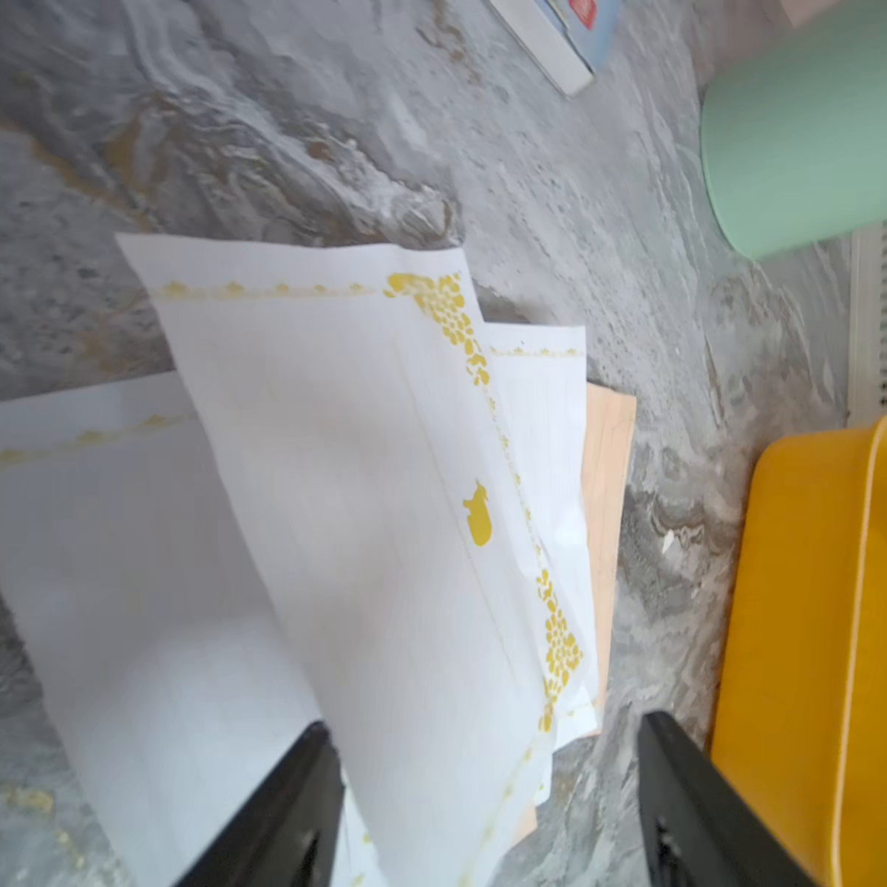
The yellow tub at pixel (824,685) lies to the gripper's right.
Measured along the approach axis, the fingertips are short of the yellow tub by 0.093 m.
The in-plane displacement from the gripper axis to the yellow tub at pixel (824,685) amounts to 0.151 m to the right and 0.100 m down.
